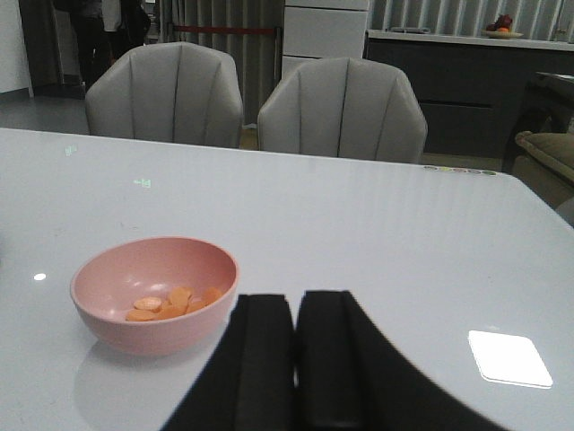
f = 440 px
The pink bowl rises 5.9 centimetres from the table.
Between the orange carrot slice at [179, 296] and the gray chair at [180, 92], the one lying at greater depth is the gray chair.
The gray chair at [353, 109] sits 131.7 centimetres from the camera.
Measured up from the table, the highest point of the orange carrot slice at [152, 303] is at 1.8 centimetres.
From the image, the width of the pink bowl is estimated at 12.1 centimetres.
